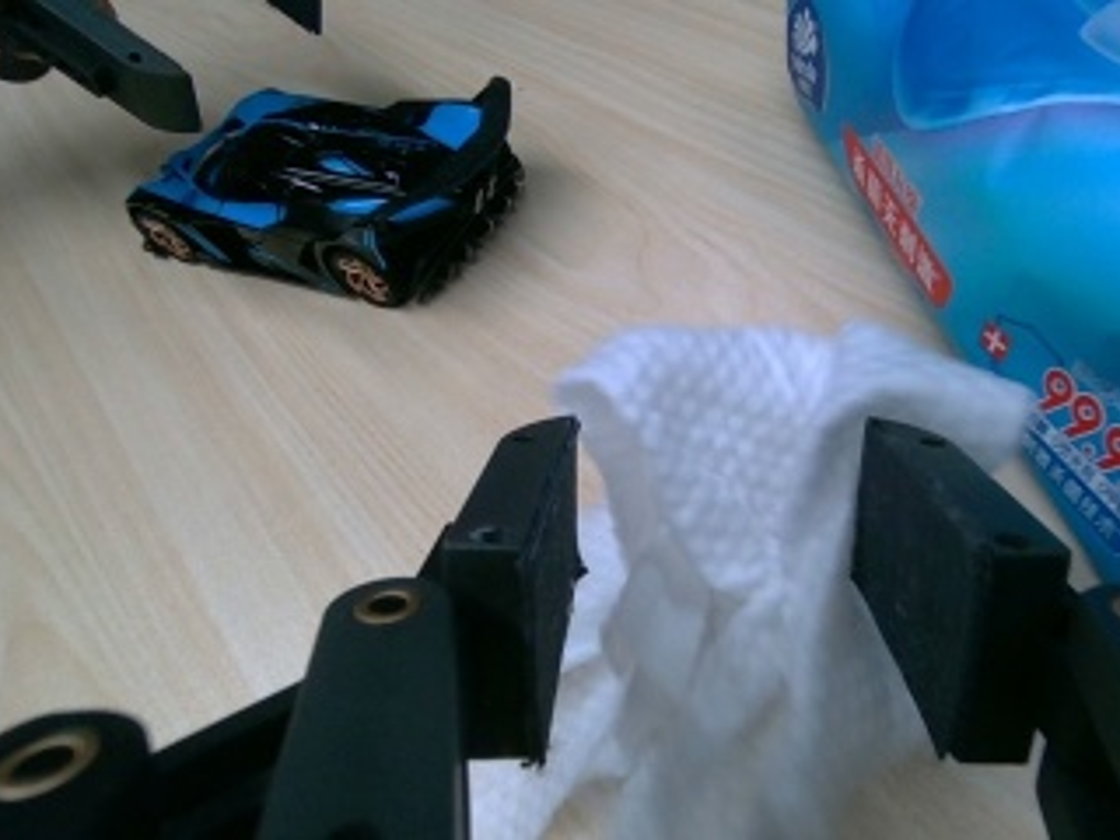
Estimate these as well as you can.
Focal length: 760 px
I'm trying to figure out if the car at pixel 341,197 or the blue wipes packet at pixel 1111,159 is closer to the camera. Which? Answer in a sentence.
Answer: Weighing the car at pixel 341,197 against the blue wipes packet at pixel 1111,159 for camera distance, the nearer is the blue wipes packet.
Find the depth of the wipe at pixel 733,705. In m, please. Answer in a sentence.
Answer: The z-distance from the camera to the wipe at pixel 733,705 is 0.099 m.
